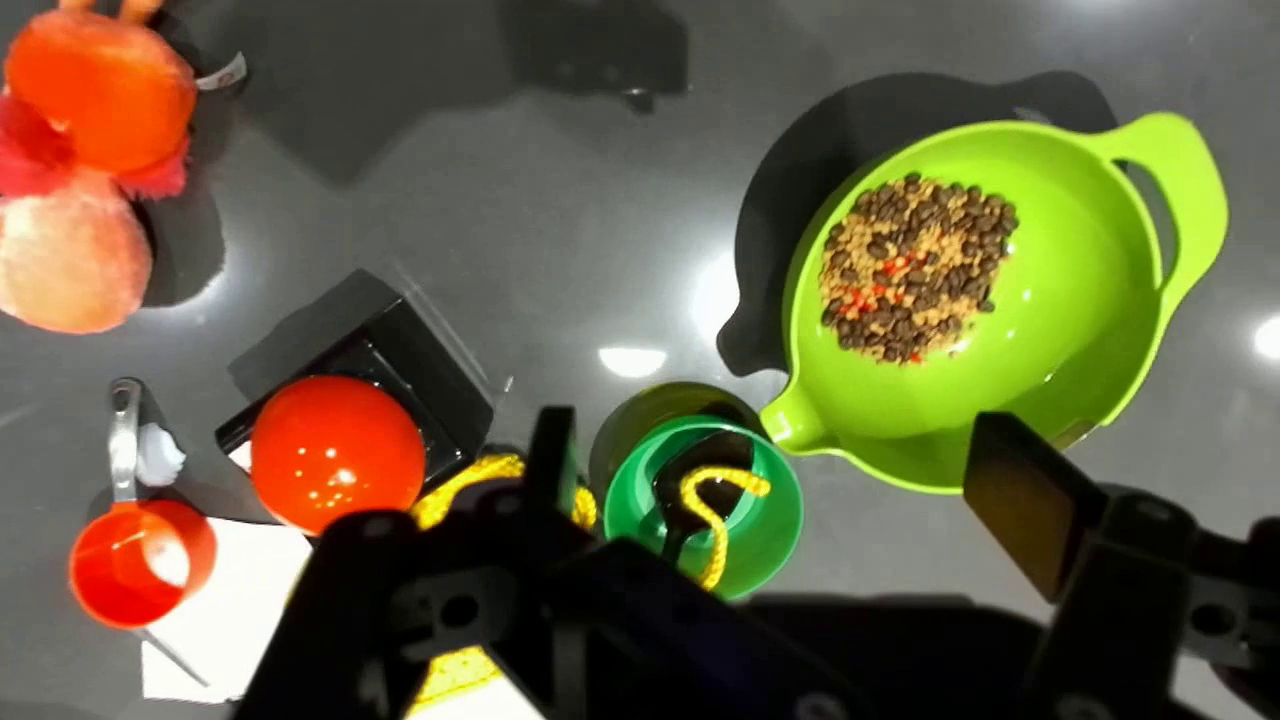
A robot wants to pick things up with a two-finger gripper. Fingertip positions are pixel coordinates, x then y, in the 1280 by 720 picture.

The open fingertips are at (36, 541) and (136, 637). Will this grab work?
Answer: No

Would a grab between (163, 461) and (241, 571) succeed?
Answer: No

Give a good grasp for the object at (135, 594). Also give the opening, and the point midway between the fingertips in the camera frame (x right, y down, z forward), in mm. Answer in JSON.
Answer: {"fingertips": [[108, 496], [217, 587]], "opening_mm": 90, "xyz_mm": [-317, 120, 486]}

